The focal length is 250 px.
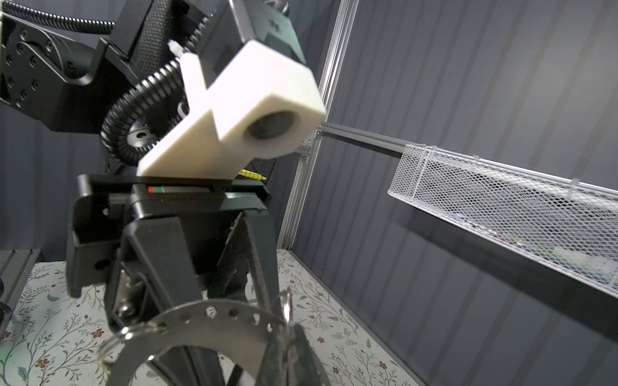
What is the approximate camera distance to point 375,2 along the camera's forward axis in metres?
0.791

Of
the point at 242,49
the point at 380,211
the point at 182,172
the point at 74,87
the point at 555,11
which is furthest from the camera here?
the point at 380,211

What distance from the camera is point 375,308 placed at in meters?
0.716

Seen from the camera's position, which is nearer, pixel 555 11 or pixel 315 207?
pixel 555 11

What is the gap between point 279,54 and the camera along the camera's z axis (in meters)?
0.078

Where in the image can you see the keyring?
(214,318)

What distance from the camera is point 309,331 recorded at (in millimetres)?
607

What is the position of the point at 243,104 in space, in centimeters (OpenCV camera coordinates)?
(-2.1, -2.6, 7.8)

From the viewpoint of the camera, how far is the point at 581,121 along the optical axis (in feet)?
1.474

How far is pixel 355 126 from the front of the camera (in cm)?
82.1

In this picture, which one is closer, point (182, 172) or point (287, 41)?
point (287, 41)

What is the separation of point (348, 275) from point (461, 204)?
0.414 m

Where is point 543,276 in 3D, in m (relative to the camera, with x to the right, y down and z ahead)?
(0.404, 0.135, 0.470)

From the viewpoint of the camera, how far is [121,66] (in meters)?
0.150

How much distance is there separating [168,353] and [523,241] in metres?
0.494

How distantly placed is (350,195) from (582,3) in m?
0.565

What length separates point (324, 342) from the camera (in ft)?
1.944

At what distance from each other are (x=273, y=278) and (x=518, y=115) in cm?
59.2
